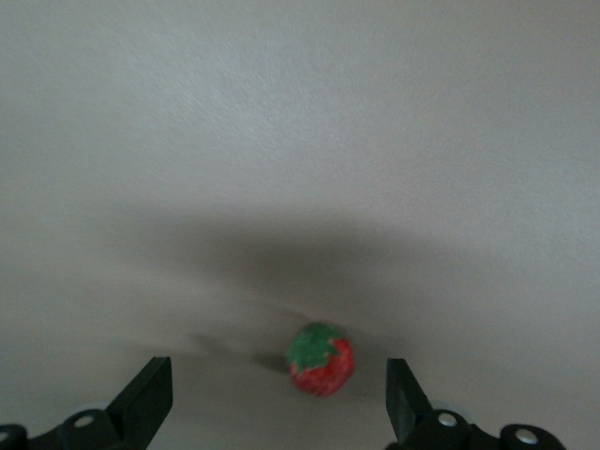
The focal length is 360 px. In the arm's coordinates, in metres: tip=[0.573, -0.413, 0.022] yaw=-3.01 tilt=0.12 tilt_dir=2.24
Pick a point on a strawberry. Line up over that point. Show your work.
Strawberry: at (320, 355)
Spot straight below the gripper: (280, 336)
Gap right in the image ~ 0.019 m
Gap up in the image ~ -0.002 m
Image right, in the arm's axes = (cos(yaw), sin(yaw)) = (cos(-3.01), sin(-3.01)) = (-0.991, -0.131)
Image up, in the arm's axes = (-sin(yaw), cos(yaw)) = (0.131, -0.991)
Move = gap right * image right + gap up * image up = 0.019 * (-0.991, -0.131) + (-0.002) * (0.131, -0.991) = (-0.019, -0.001) m
New position = tip + move = (0.573, -0.413) + (-0.019, -0.001) = (0.554, -0.414) m
Distance to move = sqrt((-0.019)**2 + (-0.001)**2) = 0.019 m
Lined up already (within 0.02 m)? 0.019 < 0.02, so yes
